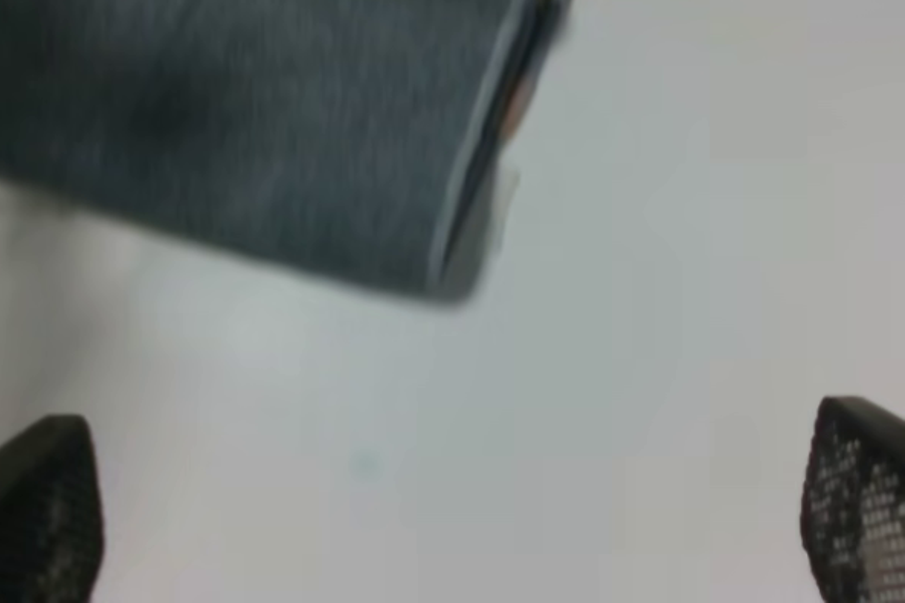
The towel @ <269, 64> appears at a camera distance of 0.41 meters.
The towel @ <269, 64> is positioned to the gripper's left.
